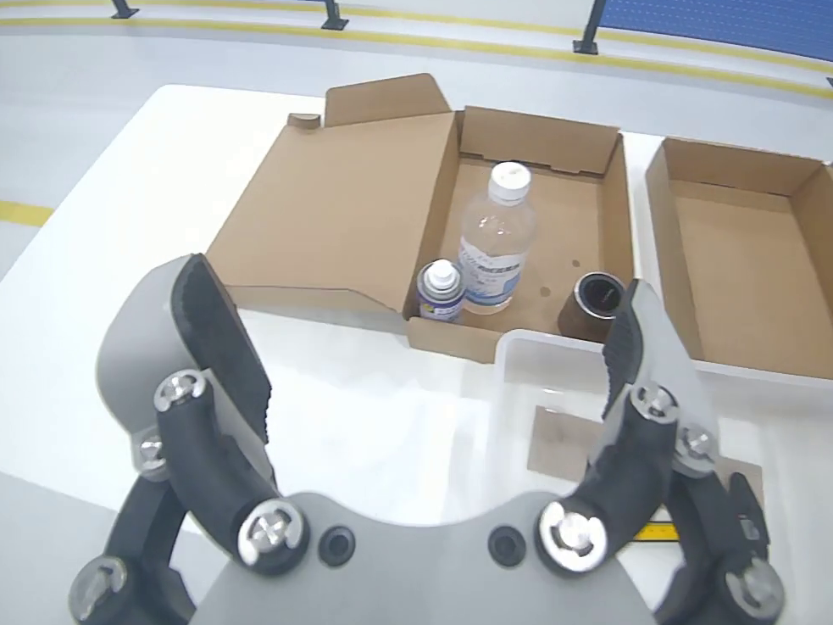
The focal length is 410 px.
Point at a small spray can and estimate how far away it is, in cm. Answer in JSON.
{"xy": [439, 280], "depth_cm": 34.8}
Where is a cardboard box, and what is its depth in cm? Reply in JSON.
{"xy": [348, 205], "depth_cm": 48.2}
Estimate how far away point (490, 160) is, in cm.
57.7
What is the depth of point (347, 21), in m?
2.41
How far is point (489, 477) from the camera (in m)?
0.35
